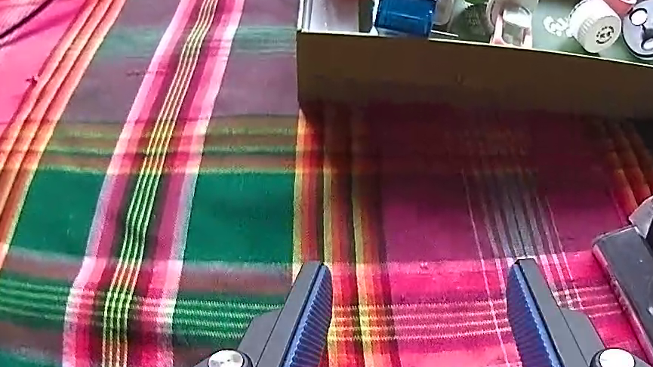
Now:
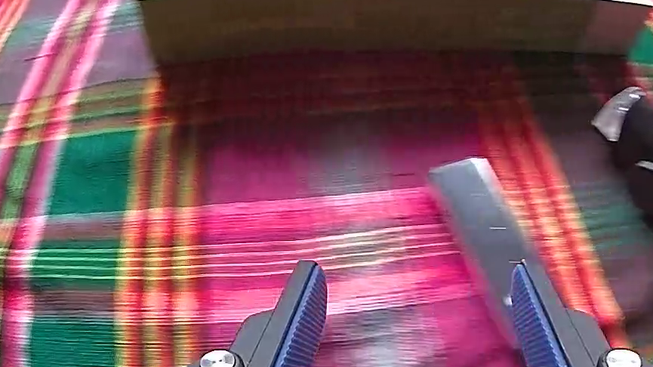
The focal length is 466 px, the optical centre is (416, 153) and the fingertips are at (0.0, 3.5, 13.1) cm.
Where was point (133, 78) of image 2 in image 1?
[275, 114]
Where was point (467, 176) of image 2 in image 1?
[630, 244]
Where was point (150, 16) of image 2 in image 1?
[303, 51]
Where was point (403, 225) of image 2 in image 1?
[571, 288]
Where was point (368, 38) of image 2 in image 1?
[513, 97]
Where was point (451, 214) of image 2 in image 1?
[617, 279]
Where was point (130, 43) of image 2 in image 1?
[261, 73]
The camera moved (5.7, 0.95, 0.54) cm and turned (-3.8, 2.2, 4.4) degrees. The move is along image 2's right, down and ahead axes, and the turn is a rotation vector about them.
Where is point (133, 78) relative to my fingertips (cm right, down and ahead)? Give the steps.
Match in image 1: (275, 114)
Lens distortion: too large to triangulate
Estimated depth ≈ 17.5 cm
Right of the camera ≈ -12.3 cm
Down from the camera ≈ -3.3 cm
From the fingertips = (right, down, depth) − fingertips = (-12.3, -3.3, 17.5) − (0.0, 3.5, 13.1) = (-12.3, -6.8, 4.4) cm
Would closing now pinch that exact spot? no
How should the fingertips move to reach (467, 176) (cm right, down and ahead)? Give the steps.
Match in image 1: (630, 244)
Lens distortion: too large to triangulate
Estimated depth ≈ 15.9 cm
Right of the camera = (x − centre x) × depth ÷ focal length = (467 − 416) × 15.9 ÷ 466 = 1.7 cm
Down from the camera = (y − centre y) × depth ÷ focal length = (176 − 153) × 15.9 ÷ 466 = 0.8 cm
From the fingertips = (right, down, depth) − fingertips = (1.7, 0.8, 15.9) − (0.0, 3.5, 13.1) = (1.7, -2.7, 2.8) cm
Would closing now pinch that exact spot? no
